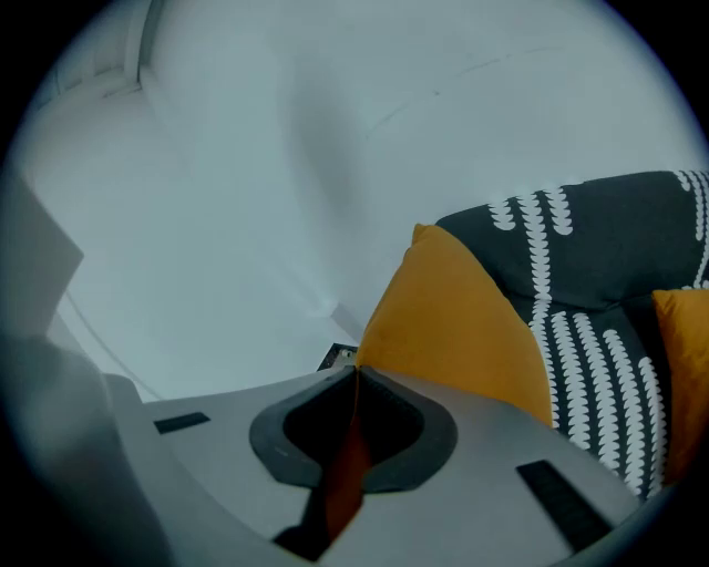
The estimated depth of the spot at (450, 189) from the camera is 34.1 cm.
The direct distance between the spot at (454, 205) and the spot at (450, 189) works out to 4.1 cm.
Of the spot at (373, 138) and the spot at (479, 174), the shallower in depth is the spot at (479, 174).
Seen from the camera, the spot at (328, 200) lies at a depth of 51.5 cm.
